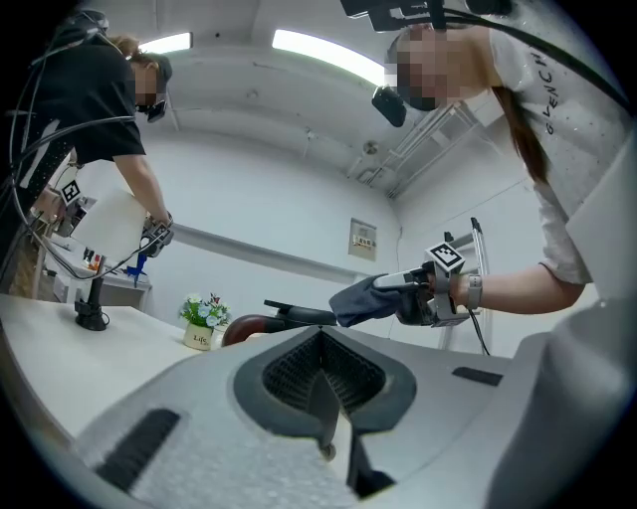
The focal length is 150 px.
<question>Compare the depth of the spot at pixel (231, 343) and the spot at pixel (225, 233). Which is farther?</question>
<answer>The spot at pixel (225, 233).</answer>
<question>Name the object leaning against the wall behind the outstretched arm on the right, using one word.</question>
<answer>ladder</answer>
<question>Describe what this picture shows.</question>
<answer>A fisheye view from a gripper shows two people wearing head-mounted gear and hand devices in a white room, with the one on the right holding a dark cloth and a small pot of flowers on a white table.</answer>
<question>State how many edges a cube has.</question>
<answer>A cube has twelve edges.</answer>
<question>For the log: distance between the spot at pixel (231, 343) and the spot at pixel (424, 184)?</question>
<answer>2.87 m.</answer>
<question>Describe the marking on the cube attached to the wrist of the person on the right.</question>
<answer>black-and-white square marker pattern</answer>
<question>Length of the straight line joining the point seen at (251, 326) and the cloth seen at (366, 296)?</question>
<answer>0.20 m.</answer>
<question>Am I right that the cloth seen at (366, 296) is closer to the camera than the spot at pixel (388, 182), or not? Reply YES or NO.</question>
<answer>YES.</answer>
